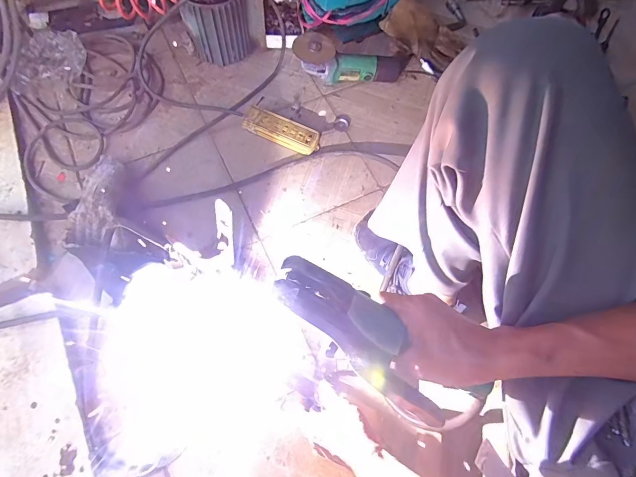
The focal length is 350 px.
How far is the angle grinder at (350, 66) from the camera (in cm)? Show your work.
Endpoints: (292, 47), (402, 74)
Real size: about 27.9 cm
Size in pixels = sqrt((402 - 292)^2 + (74 - 47)^2) = 113 px
Depth = focal length * real size / size in pixels = 350 * 27.9 / 113 = 86.4 cm
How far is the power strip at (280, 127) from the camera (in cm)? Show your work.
Endpoints: (244, 115), (319, 147)
Real size: about 18.7 cm
Size in pixels = sqrt((319 - 244)^2 + (147 - 115)^2) = 82 px
Depth = focal length * real size / size in pixels = 350 * 18.7 / 82 = 79.8 cm
